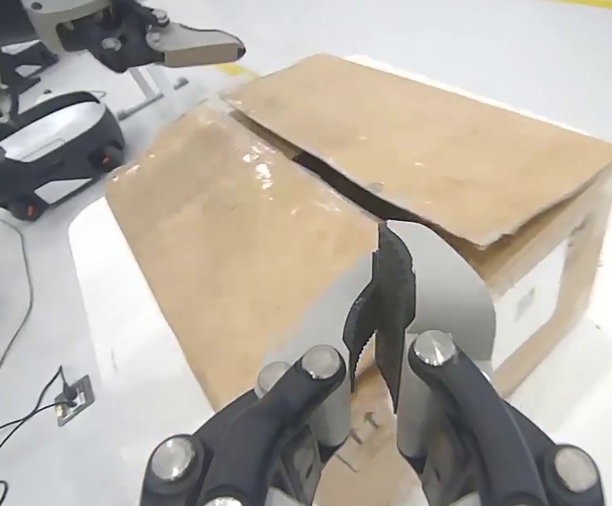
The camera sees pixel <204, 81> at a depth of 2.619 metres.
The z-distance from the camera to pixel <221, 38> is 0.263 metres.
Measured point to point, pixel <392, 37> and pixel <218, 259> are 2.321 metres apart.
Comparing pixel <439, 371> with pixel <218, 259>, the nearer to the camera is pixel <439, 371>.
The distance between the lens and pixel <392, 37> is 2.180 metres.
Depth-wise, of pixel <140, 195> and pixel <86, 116>, the nearer is pixel <140, 195>.
Pixel <204, 81> and pixel <86, 116> are 0.780 metres apart.
Measured in 3D, the distance from pixel <140, 195> to pixel <221, 38> is 0.129 metres.
